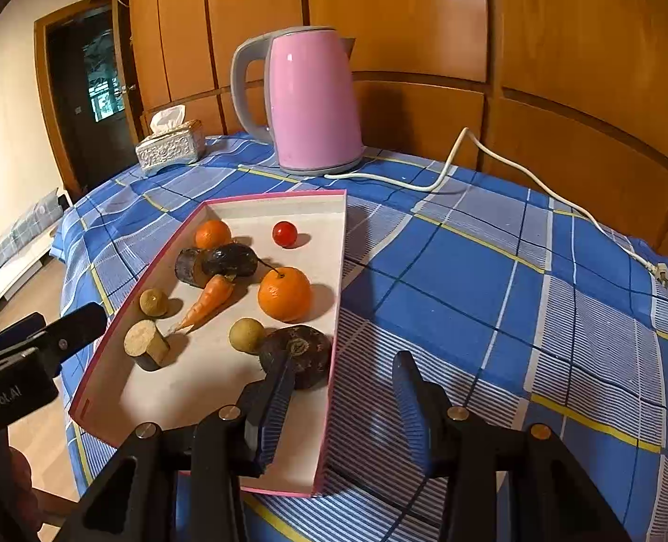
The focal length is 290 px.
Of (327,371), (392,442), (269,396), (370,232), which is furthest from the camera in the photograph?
(370,232)

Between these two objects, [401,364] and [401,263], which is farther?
[401,263]

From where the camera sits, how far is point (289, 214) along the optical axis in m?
0.335

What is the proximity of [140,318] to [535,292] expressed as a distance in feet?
1.223

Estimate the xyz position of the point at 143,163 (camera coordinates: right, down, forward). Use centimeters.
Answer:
(-49.2, -28.2, 59.2)

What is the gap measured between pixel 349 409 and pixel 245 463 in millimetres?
111

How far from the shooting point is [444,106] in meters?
0.417

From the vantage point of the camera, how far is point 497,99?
1.171ft

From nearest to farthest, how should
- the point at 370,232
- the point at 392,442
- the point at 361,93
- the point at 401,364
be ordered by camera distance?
the point at 401,364, the point at 392,442, the point at 370,232, the point at 361,93

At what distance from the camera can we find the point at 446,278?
0.248m

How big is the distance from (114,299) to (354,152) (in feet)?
1.289

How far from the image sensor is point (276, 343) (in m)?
0.172

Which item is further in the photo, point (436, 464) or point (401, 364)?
point (401, 364)

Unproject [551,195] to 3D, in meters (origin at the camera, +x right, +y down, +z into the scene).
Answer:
(0.335, -0.121, 0.344)

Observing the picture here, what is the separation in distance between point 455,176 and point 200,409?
45.3 cm

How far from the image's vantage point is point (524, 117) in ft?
1.122

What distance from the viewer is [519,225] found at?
0.314 metres

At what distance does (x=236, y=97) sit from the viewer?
37.3 cm

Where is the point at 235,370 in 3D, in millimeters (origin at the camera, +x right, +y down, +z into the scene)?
(-69, 69, 184)

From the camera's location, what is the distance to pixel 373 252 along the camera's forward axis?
10.94 inches

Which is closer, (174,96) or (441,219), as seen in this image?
(441,219)

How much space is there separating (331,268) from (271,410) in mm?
185

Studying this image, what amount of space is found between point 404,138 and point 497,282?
368mm
